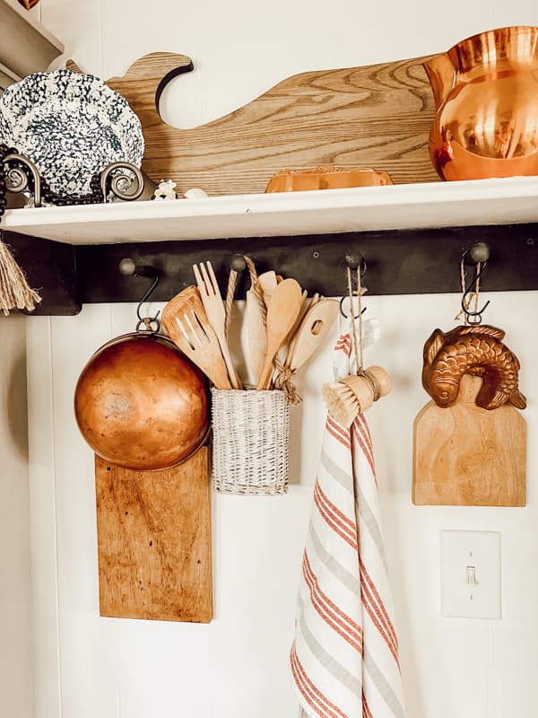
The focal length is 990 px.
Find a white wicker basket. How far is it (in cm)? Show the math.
Pixel: (250, 442)
Edge pixels: (247, 390), (252, 494)
Size in pixels = √((252 - 247)² + (494 - 390)²) = 104 px
True size ≈ 12.8 cm
Distance from the camera = focal length × true size / size in pixels = 990 × 12.8 / 104 = 121.8 cm
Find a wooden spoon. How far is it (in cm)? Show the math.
Pixel: (280, 323)
Edge pixels: (260, 389), (292, 279)
Size in pixels = √((292 - 260)² + (389 - 279)²) = 115 px
True size ≈ 14.2 cm
Distance from the camera = focal length × true size / size in pixels = 990 × 14.2 / 115 = 122.2 cm
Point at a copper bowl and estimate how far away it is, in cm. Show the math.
Pixel: (143, 402)
Edge pixels: (101, 346), (186, 458)
Size in pixels = √((186 - 101)² + (458 - 346)²) = 141 px
True size ≈ 17.5 cm
Distance from the camera = focal length × true size / size in pixels = 990 × 17.5 / 141 = 122.9 cm
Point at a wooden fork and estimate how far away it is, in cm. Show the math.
Pixel: (215, 313)
Edge pixels: (201, 263), (236, 388)
Size in pixels = √((236 - 201)² + (388 - 263)²) = 130 px
True size ≈ 16.4 cm
Distance from the camera = focal length × true size / size in pixels = 990 × 16.4 / 130 = 124.9 cm
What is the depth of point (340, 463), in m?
1.19
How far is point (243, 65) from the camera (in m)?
1.32
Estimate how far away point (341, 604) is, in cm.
117.7
